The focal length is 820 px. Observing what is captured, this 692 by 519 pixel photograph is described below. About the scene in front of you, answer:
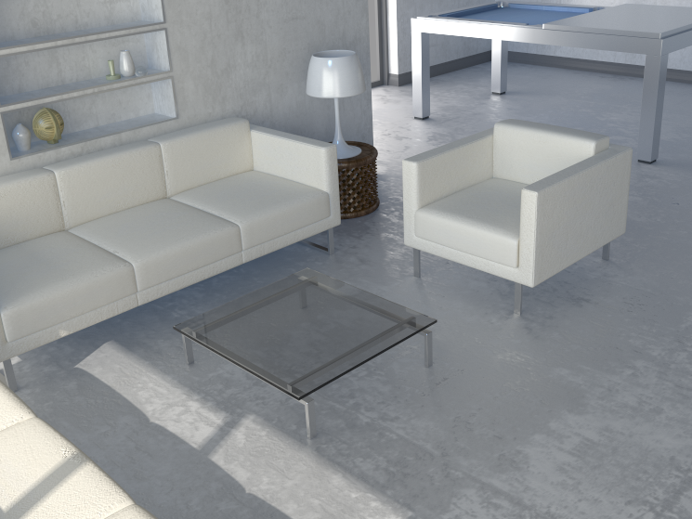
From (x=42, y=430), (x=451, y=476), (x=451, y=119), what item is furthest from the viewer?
(x=451, y=119)

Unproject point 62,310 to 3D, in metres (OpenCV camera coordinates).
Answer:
(-1.14, 0.20, 3.30)

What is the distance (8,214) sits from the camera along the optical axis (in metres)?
3.67

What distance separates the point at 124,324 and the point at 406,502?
174cm

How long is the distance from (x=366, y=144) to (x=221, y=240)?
1514 millimetres

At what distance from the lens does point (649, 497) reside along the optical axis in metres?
2.56

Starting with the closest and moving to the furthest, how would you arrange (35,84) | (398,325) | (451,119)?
(398,325), (35,84), (451,119)

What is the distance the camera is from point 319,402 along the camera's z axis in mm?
3116

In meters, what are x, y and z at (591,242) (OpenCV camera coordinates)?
(1.13, -0.08, 3.81)

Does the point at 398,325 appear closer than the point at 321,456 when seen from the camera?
No

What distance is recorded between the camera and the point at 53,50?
13.4ft

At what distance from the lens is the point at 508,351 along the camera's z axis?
3.38 m

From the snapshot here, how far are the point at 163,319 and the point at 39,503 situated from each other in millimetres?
1728

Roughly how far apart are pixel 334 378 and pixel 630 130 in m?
4.20

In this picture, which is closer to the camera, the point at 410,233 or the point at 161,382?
the point at 161,382

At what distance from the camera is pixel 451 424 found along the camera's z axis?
295 centimetres

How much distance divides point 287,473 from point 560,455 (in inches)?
35.9

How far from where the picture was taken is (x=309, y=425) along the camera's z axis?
9.46 ft

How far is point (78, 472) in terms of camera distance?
2209 millimetres

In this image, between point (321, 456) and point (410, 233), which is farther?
point (410, 233)

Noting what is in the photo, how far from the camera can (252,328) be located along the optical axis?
10.8ft

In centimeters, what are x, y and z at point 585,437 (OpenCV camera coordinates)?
(82, 61, 284)

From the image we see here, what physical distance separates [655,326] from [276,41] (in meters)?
2.63
